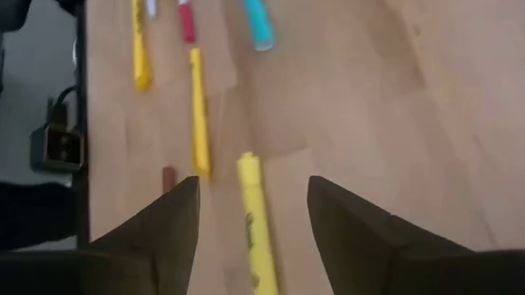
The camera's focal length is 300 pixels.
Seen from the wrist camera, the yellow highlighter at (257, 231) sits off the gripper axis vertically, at 9.1 centimetres down.
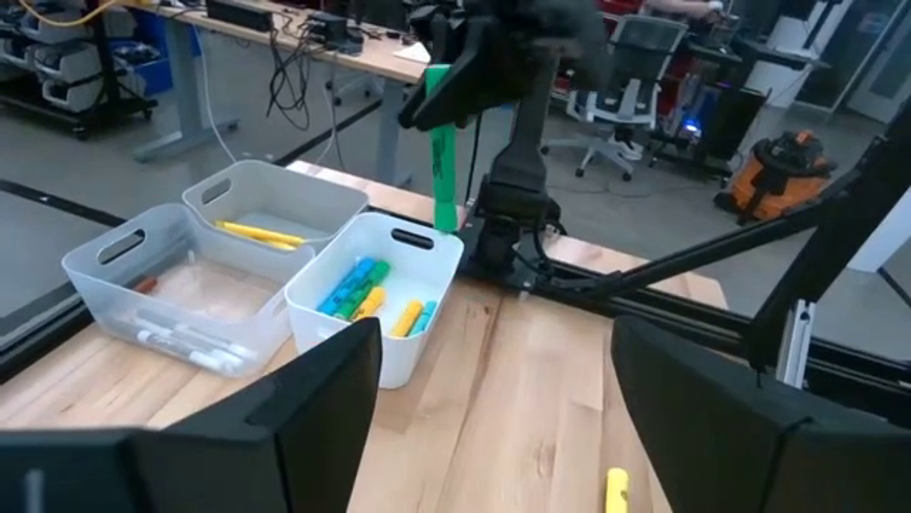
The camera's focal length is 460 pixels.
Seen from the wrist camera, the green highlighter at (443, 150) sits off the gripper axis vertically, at 2.0 centimetres up.
